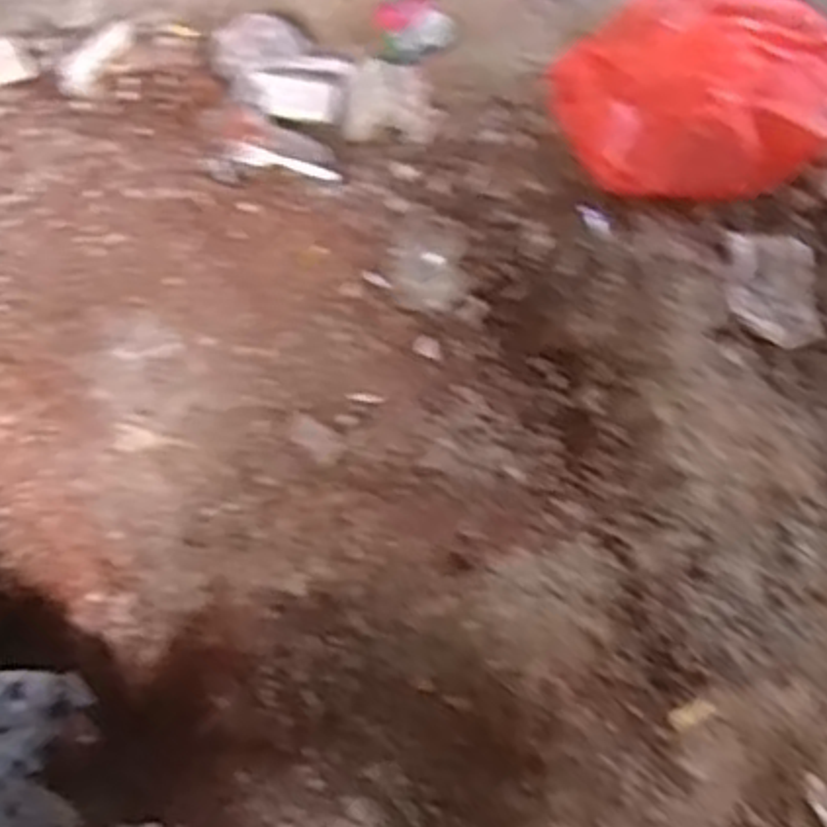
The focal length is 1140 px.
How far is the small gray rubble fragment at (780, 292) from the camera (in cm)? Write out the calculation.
Edges: (780, 235), (781, 350)
Physical span: about 15.7 cm
Apparent span = sqrt((781 - 780)^2 + (350 - 235)^2) = 115 px
Depth = focal length * physical span / apparent span = 1140 * 15.7 / 115 = 155.6 cm
